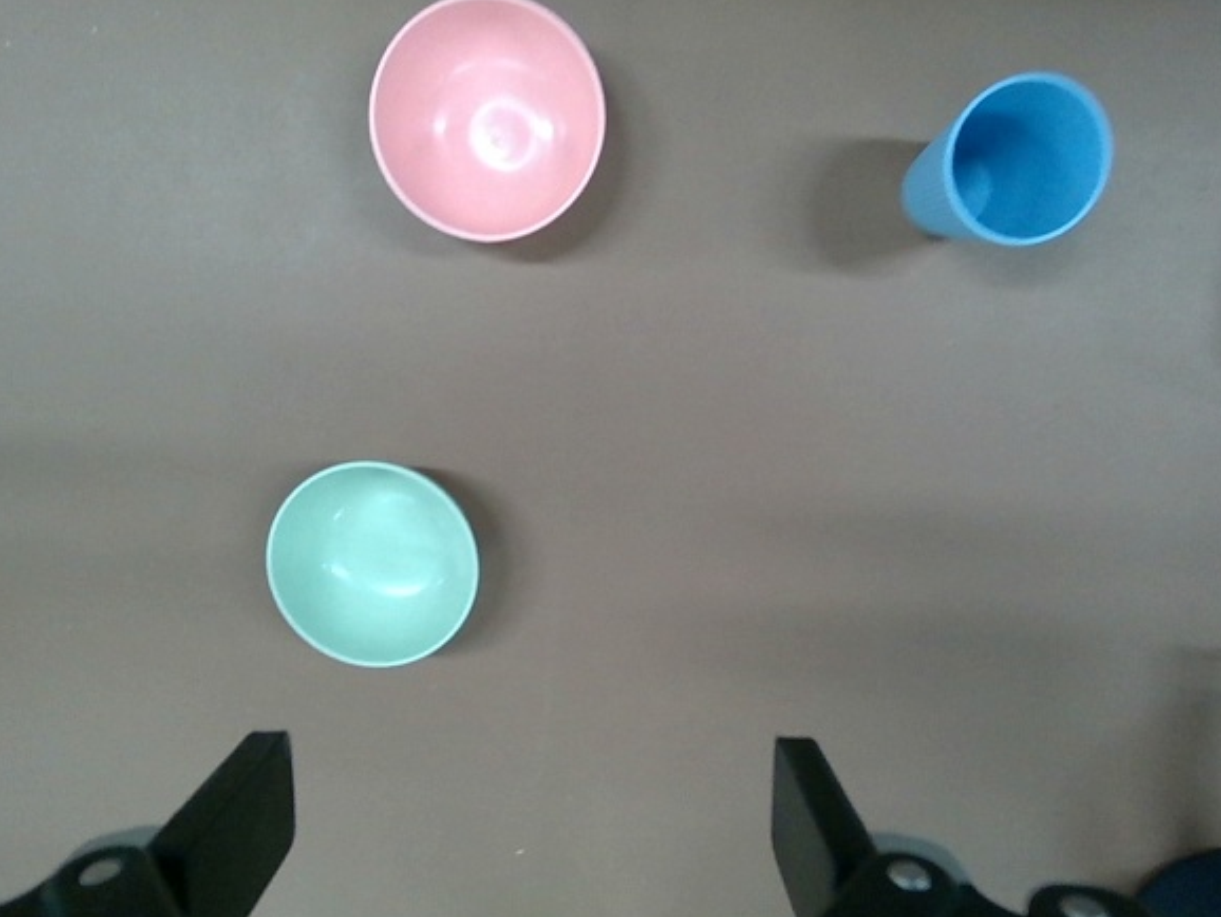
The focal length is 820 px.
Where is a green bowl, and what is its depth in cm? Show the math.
Position in the image: (370, 550)
Edge pixels: (297, 488), (448, 639)
Span in the image = √((448 - 297)² + (639 - 488)²) = 214 px
True span ≈ 14.1 cm
Distance from the camera = focal length · true span / span in the image = 820 · 14.1 / 214 = 54.0 cm
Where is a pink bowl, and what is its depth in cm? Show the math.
Position in the image: (489, 94)
Edge pixels: (370, 117), (605, 117)
Span in the image = 605 - 370 = 235 px
True span ≈ 13.5 cm
Distance from the camera = focal length · true span / span in the image = 820 · 13.5 / 235 = 47.1 cm
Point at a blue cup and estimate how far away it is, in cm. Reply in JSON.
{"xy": [1015, 174], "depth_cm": 48.5}
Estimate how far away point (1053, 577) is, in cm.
55.6
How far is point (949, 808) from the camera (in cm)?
58.7
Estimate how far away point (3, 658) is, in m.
0.591
